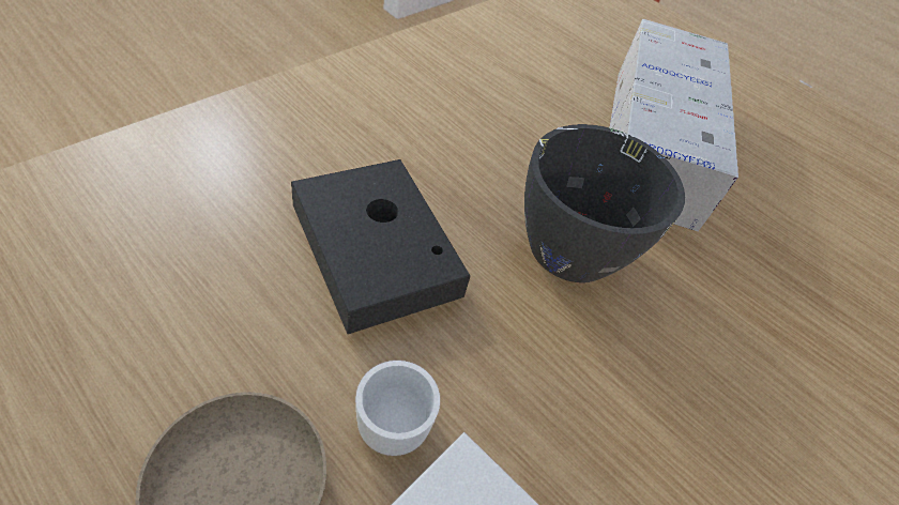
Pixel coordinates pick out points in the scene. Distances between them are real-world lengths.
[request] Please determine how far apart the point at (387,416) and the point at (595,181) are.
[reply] 17.9 centimeters.
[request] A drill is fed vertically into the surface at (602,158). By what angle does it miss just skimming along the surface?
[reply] 9°.
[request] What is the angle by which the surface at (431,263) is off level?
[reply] 0°.
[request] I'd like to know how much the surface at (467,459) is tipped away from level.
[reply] 0°.
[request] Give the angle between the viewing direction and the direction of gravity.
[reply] 40°.
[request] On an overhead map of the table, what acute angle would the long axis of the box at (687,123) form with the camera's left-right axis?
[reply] 74°.
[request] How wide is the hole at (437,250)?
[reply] 0.6 centimeters.
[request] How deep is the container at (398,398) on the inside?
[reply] 1.9 centimeters.
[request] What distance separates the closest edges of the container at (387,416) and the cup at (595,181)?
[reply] 9.3 centimeters.
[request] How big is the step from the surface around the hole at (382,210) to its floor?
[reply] 1.6 centimeters.
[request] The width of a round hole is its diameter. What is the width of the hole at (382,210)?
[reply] 1.7 centimeters.
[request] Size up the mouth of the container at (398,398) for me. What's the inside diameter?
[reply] 3.0 centimeters.
